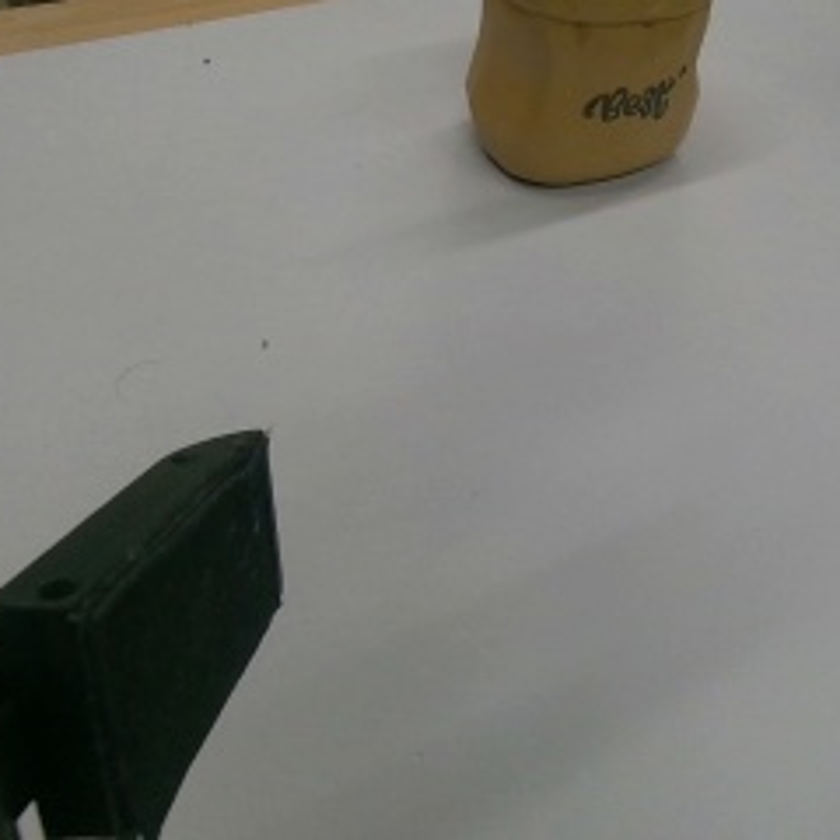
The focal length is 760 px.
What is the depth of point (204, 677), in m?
0.078
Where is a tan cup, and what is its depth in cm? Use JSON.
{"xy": [579, 82], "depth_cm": 24.5}
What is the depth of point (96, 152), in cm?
28.1
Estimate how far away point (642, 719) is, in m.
0.162
